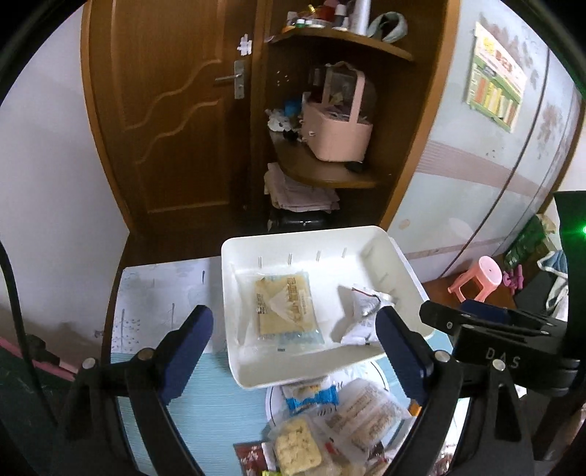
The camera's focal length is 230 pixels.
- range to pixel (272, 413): 273 millimetres.
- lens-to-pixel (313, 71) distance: 619 millimetres.
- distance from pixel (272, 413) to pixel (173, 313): 246 millimetres.
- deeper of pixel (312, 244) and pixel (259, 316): Pixel (312, 244).
